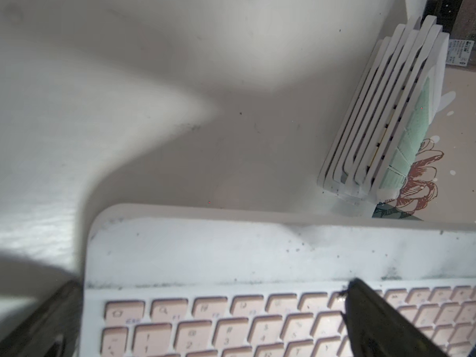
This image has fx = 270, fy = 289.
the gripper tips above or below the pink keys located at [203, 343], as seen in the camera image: above
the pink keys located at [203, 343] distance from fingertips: 3 centimetres
